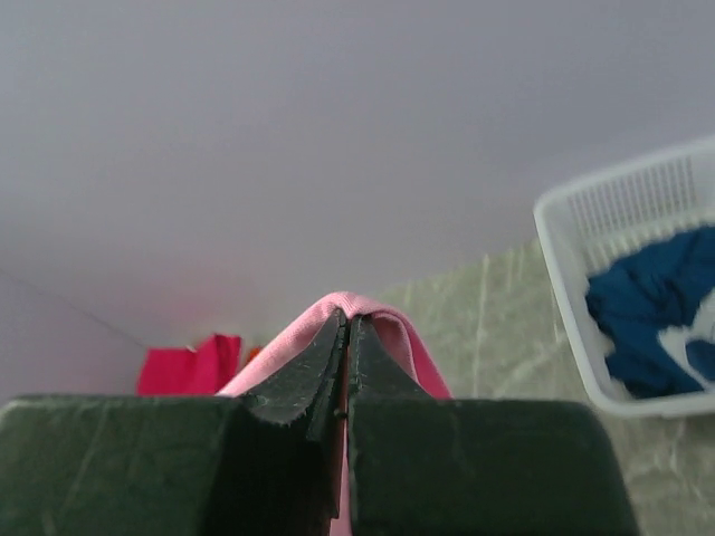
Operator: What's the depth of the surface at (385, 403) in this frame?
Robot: Approximately 3.4 cm
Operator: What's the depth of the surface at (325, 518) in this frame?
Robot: Approximately 7.8 cm
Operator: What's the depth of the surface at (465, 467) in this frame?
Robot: Approximately 3.0 cm
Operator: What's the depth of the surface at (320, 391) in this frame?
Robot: Approximately 8.1 cm
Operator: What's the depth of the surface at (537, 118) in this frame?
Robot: Approximately 58.7 cm
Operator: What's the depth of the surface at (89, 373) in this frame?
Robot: Approximately 92.7 cm
